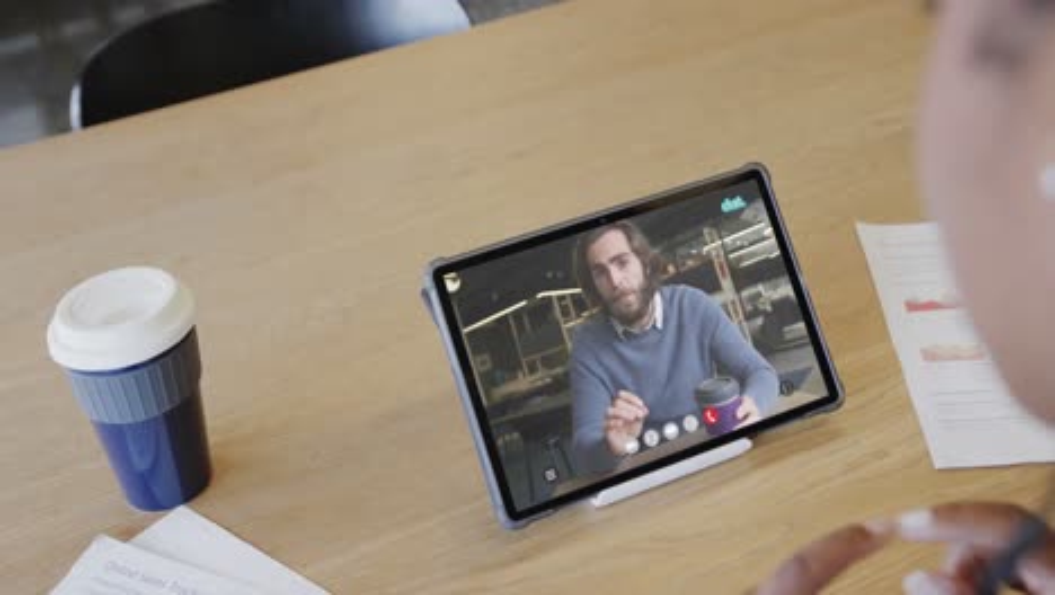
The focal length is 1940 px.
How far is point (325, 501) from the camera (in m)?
1.274
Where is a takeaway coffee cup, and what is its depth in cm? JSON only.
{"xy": [138, 379], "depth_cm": 121.2}
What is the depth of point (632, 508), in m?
1.257
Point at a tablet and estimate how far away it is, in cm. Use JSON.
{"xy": [627, 341], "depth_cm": 126.8}
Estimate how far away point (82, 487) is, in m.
1.289
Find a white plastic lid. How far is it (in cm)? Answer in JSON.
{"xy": [120, 318], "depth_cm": 121.9}
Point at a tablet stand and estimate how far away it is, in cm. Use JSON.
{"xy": [670, 474], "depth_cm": 126.4}
